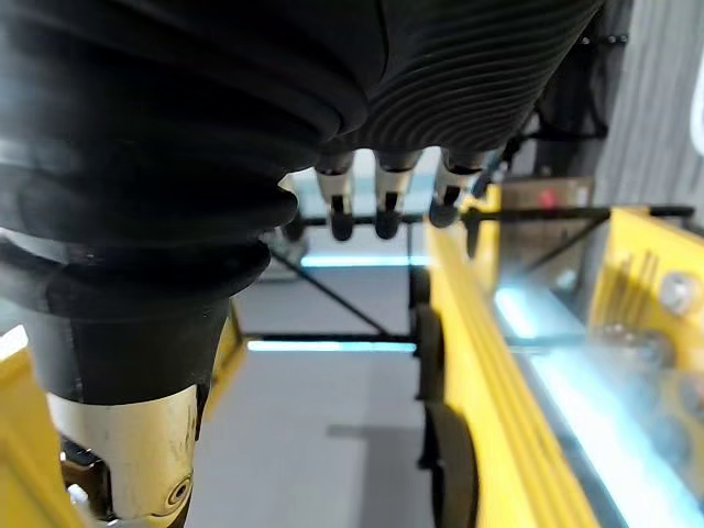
1. Is the point at (x=241, y=275) nearer to the camera than the point at (x=349, y=165), or the other way round?
Looks like the point at (x=241, y=275).
2. Is the point at (x=61, y=404) nearer to the camera than the point at (x=663, y=370), or the other way round?
Looks like the point at (x=61, y=404).
3. Is the point at (x=485, y=343) nearer to the camera than the point at (x=442, y=222), or the other way round?
Looks like the point at (x=442, y=222).
